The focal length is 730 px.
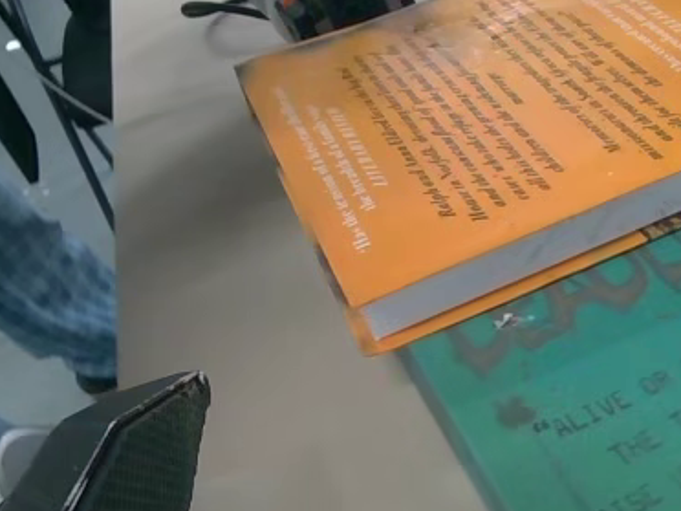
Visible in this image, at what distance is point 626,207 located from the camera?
227 millimetres

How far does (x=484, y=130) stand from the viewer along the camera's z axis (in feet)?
0.86

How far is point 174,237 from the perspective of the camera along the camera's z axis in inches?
13.54

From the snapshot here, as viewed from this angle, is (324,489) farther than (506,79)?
No

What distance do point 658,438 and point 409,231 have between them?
9.9 cm

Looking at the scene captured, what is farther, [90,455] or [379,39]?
[379,39]

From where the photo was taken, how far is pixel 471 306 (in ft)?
0.75

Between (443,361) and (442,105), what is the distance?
0.11 m

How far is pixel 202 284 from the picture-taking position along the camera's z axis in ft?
1.03

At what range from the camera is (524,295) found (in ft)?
0.75

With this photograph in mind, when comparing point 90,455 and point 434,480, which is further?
point 434,480

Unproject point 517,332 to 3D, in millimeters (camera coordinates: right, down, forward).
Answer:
(54, 24, 217)

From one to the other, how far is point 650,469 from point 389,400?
0.10m

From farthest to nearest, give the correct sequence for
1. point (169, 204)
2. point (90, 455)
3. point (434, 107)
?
point (169, 204) → point (434, 107) → point (90, 455)

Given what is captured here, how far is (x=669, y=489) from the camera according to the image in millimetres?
170

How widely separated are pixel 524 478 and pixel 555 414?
2.2cm

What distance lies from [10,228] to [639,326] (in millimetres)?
928

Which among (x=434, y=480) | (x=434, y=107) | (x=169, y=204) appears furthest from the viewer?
(x=169, y=204)

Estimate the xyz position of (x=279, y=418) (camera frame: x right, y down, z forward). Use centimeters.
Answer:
(-2.2, 5.8, 25.3)

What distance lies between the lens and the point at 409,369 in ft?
0.84

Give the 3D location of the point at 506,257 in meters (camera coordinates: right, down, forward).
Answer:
(0.052, 0.001, 0.224)

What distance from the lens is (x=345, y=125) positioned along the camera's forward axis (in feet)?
0.94
